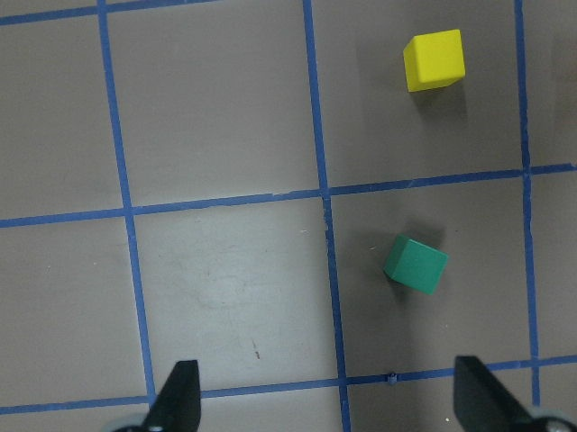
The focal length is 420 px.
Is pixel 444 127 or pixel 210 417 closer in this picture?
pixel 444 127

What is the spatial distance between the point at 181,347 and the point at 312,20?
0.425 metres

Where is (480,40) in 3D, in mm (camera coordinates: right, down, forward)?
(222, -208, 487)

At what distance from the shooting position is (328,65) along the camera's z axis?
49.0cm

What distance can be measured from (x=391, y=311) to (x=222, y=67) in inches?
14.11

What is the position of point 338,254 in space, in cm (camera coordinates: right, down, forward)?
(5.8, 4.5, 50.9)

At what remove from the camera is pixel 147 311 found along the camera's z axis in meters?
0.517

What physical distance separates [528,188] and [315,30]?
31.6 cm

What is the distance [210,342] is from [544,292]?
0.417 m

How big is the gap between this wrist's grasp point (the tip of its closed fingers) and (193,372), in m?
0.050

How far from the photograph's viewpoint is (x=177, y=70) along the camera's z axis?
0.491 meters

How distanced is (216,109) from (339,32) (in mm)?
169

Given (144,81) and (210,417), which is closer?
(144,81)

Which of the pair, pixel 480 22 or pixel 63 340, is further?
pixel 63 340

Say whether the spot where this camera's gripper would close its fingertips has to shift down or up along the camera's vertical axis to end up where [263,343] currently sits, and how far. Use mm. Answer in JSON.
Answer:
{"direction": "down", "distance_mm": 99}

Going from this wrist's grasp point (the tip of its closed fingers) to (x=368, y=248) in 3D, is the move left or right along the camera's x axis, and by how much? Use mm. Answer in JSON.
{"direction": "right", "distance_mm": 82}

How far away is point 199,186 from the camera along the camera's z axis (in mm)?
503

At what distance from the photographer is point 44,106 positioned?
0.495 m

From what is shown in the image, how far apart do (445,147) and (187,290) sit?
356mm

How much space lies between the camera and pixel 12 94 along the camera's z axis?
49.4 cm

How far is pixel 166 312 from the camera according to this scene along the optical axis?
517mm

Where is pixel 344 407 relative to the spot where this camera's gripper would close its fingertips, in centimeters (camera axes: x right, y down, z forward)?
(5.5, 18.2, 36.6)

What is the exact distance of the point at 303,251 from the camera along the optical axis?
50.9cm

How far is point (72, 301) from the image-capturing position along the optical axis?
1.692 feet

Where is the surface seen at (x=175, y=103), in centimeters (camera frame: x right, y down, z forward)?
(-13.7, -13.6, 49.4)
